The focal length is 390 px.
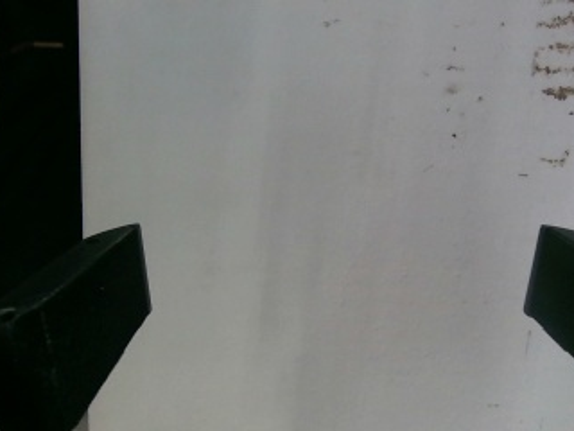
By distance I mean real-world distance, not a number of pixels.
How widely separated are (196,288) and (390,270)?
10.1 centimetres

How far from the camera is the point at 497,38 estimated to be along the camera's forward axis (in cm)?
18.5

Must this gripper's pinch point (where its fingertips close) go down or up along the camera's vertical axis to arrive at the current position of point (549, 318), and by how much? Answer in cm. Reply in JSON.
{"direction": "down", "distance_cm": 1.7}

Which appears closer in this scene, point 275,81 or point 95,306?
point 95,306

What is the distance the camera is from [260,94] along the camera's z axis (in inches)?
7.53

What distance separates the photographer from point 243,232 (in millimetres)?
200

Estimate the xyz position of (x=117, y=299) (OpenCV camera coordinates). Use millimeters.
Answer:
(-35, 17, 82)

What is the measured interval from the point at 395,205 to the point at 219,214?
8.9 cm

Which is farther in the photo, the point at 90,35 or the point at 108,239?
the point at 90,35

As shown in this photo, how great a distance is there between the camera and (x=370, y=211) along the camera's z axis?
197 millimetres

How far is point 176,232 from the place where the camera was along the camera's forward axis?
201 mm

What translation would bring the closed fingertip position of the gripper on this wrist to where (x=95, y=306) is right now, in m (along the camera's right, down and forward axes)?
(-0.048, 0.011, -0.038)

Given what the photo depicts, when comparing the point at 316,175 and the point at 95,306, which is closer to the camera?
the point at 95,306

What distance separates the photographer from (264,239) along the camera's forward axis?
20.0cm

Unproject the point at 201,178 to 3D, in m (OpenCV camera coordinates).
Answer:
(-0.043, -0.018, 0.197)

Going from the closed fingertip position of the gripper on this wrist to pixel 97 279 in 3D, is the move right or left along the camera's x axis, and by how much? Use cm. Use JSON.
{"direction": "left", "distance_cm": 4.8}

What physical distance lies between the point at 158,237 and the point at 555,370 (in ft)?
0.73

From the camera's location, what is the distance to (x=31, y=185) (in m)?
0.28

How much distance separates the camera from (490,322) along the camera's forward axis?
0.20 meters

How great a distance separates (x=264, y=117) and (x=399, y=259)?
3.90 inches

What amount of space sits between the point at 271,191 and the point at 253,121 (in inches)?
1.40

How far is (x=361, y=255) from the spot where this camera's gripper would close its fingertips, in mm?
93

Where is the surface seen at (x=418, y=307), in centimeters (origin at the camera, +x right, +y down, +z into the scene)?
(6.9, 4.9, 20.2)

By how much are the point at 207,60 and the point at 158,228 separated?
0.286 feet

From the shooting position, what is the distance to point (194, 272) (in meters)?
0.20
